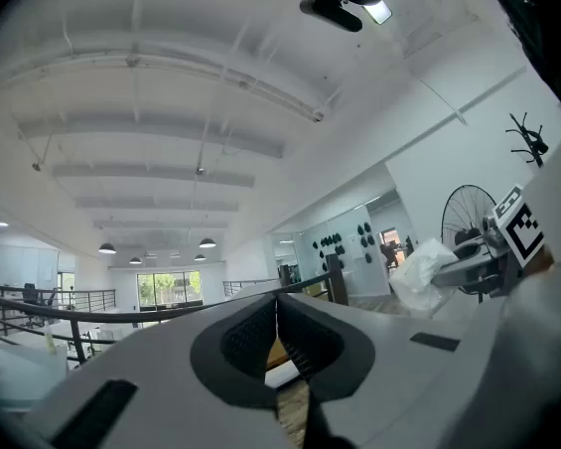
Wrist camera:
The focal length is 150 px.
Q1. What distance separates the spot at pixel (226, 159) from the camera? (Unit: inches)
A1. 122.1 inches

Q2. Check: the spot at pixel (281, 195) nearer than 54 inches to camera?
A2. nope

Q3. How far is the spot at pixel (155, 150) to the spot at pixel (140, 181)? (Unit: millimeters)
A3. 1172 millimeters

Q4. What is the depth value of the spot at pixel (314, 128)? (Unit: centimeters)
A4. 236.0 centimeters

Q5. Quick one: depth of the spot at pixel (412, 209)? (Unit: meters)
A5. 1.386 meters

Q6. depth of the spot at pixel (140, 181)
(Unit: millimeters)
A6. 2749 millimeters

